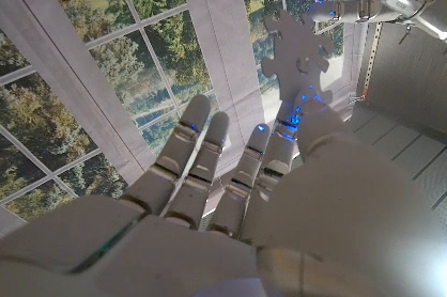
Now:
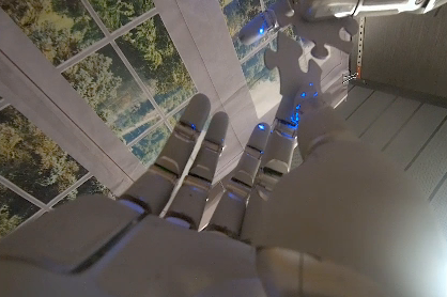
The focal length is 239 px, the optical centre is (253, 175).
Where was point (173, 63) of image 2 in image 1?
[194, 58]
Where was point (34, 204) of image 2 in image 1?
[41, 170]
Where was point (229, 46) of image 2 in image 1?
[248, 50]
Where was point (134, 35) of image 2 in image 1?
[162, 26]
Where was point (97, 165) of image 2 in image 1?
[108, 142]
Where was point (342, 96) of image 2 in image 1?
[347, 116]
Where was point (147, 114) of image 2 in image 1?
[162, 102]
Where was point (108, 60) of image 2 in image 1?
[134, 45]
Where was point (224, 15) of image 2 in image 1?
[248, 21]
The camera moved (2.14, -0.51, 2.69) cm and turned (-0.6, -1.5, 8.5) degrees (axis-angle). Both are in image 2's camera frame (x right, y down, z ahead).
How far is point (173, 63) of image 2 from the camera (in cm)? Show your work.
Same point in image 1: (194, 58)
Lens distortion: small, but non-square pixels can throw off triangulation
Depth ~ 58.7 cm
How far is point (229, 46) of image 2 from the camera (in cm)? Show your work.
Same point in image 1: (248, 50)
Lens distortion: small, but non-square pixels can throw off triangulation
Depth ~ 65.6 cm
